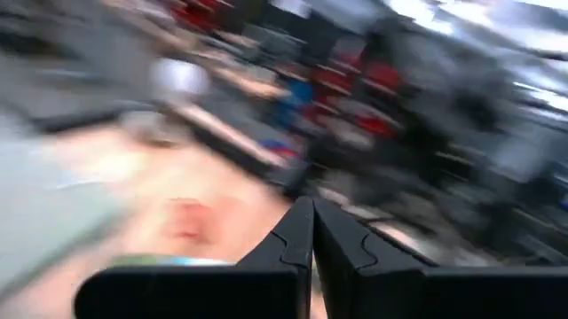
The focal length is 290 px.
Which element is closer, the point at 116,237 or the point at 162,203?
the point at 116,237

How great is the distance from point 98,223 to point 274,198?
0.331 metres

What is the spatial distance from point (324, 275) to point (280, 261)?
0.030 meters

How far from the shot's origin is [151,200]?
1.343 ft

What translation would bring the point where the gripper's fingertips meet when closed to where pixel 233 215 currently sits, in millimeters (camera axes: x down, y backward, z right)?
(70, -371, -98)

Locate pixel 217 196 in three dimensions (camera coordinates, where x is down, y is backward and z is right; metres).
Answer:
(0.059, -0.505, -0.120)

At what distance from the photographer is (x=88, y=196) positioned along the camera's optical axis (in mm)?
358

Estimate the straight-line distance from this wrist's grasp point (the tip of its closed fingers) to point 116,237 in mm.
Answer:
309

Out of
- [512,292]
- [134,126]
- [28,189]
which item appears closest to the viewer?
[512,292]

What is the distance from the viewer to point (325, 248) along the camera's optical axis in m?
0.081

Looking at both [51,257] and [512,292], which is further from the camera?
[51,257]

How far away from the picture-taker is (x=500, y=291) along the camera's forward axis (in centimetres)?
3.5

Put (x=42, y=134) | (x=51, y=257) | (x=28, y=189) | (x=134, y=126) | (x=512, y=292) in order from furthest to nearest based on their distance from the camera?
(x=134, y=126) → (x=42, y=134) → (x=28, y=189) → (x=51, y=257) → (x=512, y=292)

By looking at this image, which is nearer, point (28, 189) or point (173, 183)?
point (28, 189)

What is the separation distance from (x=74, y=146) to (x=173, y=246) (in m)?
0.227

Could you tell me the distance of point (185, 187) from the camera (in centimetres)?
47.7

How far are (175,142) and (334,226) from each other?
57.2 cm

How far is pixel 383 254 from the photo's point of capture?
6.3 centimetres

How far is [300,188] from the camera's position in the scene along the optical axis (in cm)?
62.1

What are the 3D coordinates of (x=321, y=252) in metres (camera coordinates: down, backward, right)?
(0.026, -0.085, 0.010)

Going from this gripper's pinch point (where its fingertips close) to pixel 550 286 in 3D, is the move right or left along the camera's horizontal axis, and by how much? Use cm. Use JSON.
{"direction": "right", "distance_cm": 2.2}

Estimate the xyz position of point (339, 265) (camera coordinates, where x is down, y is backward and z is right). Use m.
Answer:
(0.025, -0.069, 0.013)

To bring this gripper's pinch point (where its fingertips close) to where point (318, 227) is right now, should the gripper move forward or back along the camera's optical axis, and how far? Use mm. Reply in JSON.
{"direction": "back", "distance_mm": 23}

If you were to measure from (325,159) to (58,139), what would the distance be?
1.506 feet

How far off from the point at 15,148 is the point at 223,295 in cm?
47.4

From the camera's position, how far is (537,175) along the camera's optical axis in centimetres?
203.3

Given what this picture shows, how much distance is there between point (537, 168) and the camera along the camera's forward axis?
80.29 inches
